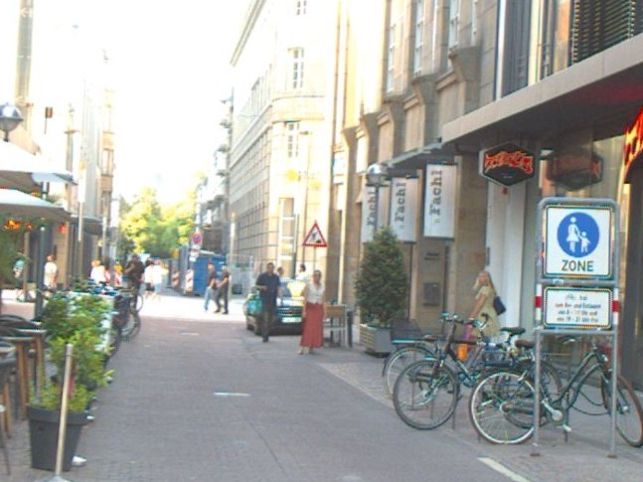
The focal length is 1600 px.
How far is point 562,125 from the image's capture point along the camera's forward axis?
25465mm

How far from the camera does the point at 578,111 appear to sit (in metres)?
23.4

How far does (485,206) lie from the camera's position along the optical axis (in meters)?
33.2

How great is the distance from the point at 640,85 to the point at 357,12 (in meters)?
37.5

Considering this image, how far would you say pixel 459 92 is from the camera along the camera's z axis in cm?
3377

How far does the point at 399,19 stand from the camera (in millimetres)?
45998

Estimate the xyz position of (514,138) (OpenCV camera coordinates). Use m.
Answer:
(3.31, -1.68, 27.94)

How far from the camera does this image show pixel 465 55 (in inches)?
1307

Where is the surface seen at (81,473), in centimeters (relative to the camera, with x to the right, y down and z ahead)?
(-180, 166, 1192)

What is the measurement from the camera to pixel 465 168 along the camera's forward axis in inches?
1307

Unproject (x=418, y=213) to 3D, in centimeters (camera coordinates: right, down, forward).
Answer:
(229, -63, 3826)

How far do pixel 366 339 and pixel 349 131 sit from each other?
20.6 m

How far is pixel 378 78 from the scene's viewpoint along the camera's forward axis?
50.0m

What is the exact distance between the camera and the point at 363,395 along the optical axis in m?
22.3

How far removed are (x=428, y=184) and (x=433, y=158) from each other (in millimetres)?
1000
